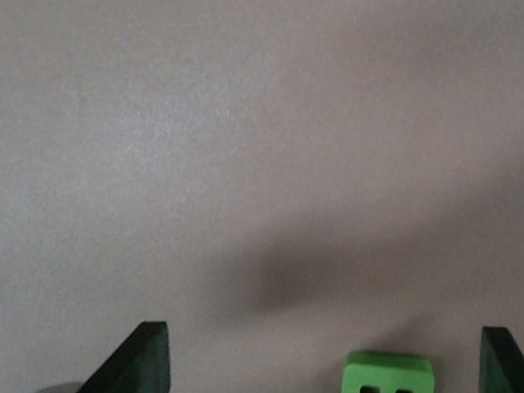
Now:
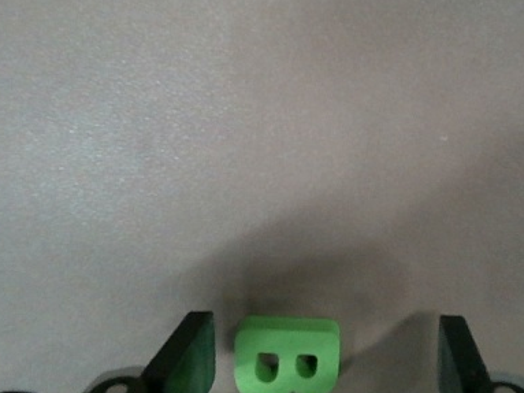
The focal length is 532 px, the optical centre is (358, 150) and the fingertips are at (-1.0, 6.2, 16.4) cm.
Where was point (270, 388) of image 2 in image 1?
out of view
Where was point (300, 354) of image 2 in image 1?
[398, 389]
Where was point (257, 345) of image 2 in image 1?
[361, 379]
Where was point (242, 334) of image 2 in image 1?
[349, 369]
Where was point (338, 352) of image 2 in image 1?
[433, 389]
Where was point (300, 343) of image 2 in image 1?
[398, 379]
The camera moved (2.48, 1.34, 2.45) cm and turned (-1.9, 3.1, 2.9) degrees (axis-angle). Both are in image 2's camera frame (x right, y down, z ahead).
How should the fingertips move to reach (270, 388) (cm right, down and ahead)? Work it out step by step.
Match in image 1: out of view, so can't triangulate
Estimated depth ≈ 15.5 cm
Right of the camera = (x - centre x) · depth / focal length = (270 - 358) · 15.5 / 532 = -2.6 cm
Down from the camera = (y - centre y) · depth / focal length = (388 - 150) · 15.5 / 532 = 6.9 cm
Offset = (right, down, depth) - fingertips = (-2.6, 6.9, 15.5) - (-1.0, 6.2, 16.4) = (-1.6, 0.7, -0.9) cm
Between the fingers? yes
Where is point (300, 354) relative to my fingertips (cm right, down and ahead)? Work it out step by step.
Match in image 1: (398, 389)
Lens distortion: small
Without the rotation = (398, 389) rotated by (1.9, -3.1, -2.9) degrees = (380, 366)
Parallax in x = 380 - 300 = 80 px
Pixels from centre = 380 - 358 = 22 px
Depth = (focal length · move right - pixels from centre · move ahead) / parallax = (532 · 2.48 - 22 · 2.45) / 80 = (1319.36 - 53.9) / 80 = 1265.46 / 80 = 15.8 cm
Right of the camera = (x - centre x) · depth / focal length = (300 - 358) · 15.8 / 532 = -1.7 cm
Down from the camera = (y - centre y) · depth / focal length = (354 - 150) · 15.8 / 532 = 6.1 cm
Offset = (right, down, depth) - fingertips = (-1.7, 6.1, 15.8) - (-1.0, 6.2, 16.4) = (-0.7, -0.1, -0.6) cm
Between the fingers? yes
